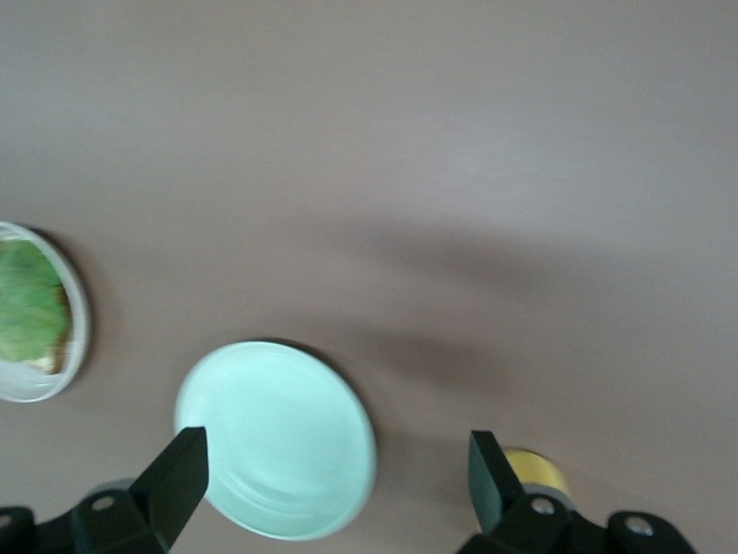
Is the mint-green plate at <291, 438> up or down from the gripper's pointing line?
Down
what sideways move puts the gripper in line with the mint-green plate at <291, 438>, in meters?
Left 0.065 m
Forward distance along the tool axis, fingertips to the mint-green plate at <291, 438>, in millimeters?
About 253 mm
